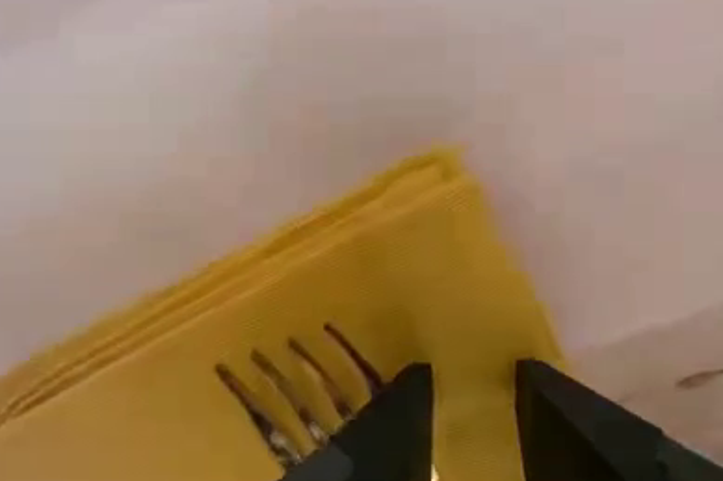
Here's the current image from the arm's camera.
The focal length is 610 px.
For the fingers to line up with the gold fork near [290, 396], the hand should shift 0.03 m to the left.
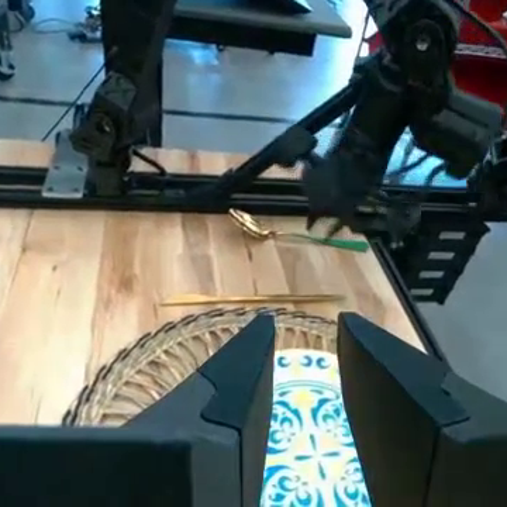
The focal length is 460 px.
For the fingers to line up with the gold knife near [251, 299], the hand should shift 0.03 m to the left.
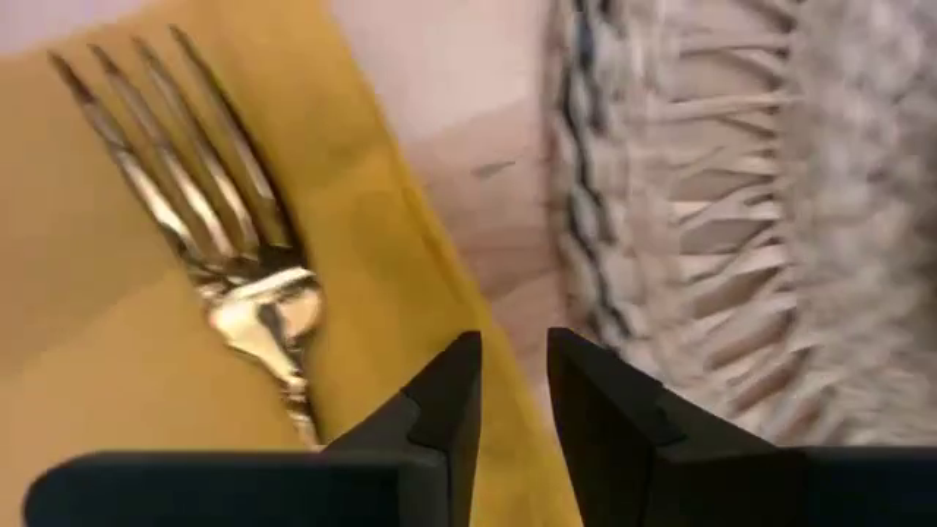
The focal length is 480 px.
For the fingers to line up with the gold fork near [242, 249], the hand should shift 0.06 m to the left.
